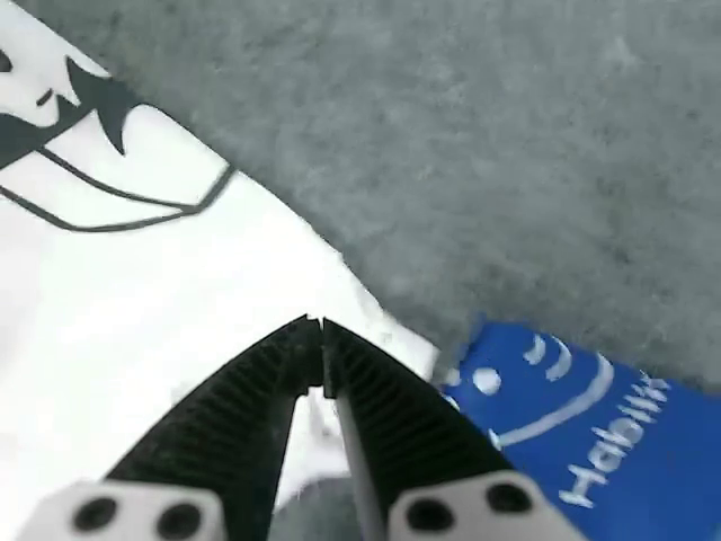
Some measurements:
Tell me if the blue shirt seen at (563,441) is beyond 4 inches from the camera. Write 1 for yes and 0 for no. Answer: 1
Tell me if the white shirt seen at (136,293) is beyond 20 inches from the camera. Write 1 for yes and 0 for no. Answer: 0
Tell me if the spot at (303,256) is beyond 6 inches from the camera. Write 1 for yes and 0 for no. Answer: 1
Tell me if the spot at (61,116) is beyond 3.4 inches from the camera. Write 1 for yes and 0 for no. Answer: 1
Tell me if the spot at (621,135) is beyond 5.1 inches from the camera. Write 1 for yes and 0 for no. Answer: 1
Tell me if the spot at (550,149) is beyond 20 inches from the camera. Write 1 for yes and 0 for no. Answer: 0
